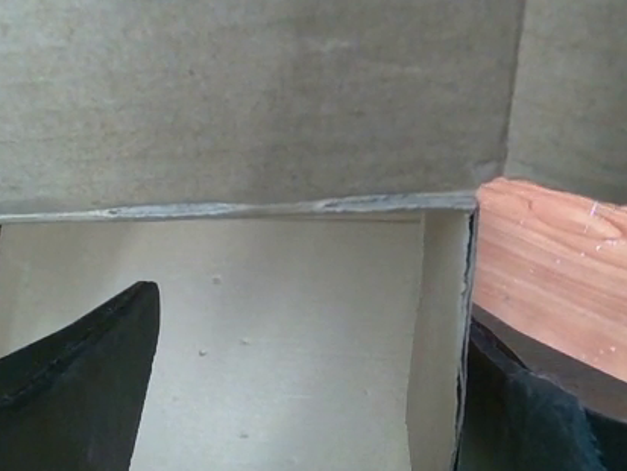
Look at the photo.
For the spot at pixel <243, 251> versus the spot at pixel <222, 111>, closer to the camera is the spot at pixel <222, 111>.
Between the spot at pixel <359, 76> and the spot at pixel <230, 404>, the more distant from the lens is the spot at pixel <230, 404>.
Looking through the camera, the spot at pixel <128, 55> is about 7.0 centimetres away.
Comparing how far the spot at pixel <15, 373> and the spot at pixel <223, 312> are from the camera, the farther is the spot at pixel <223, 312>.
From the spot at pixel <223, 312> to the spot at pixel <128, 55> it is 25.1 centimetres.
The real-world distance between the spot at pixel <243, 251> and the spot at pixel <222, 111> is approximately 24.6 centimetres.
